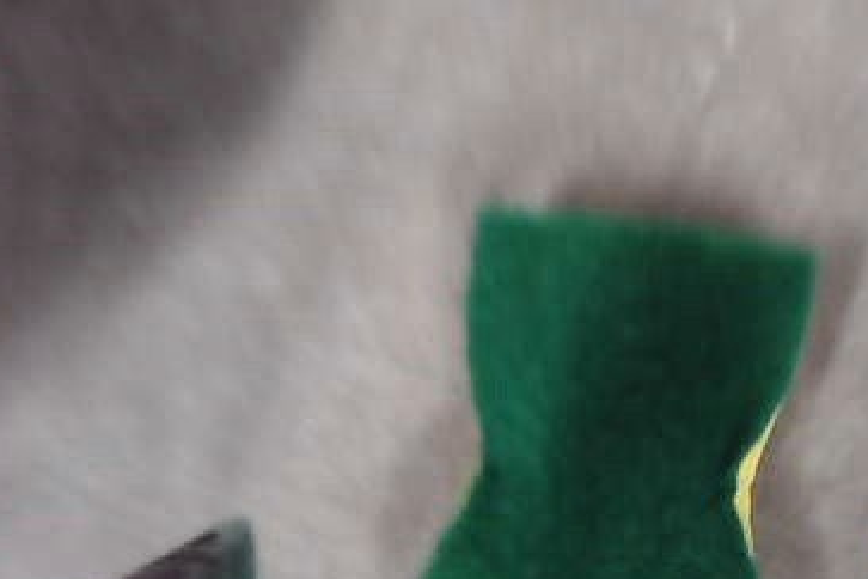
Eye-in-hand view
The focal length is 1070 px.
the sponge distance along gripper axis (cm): 6.0
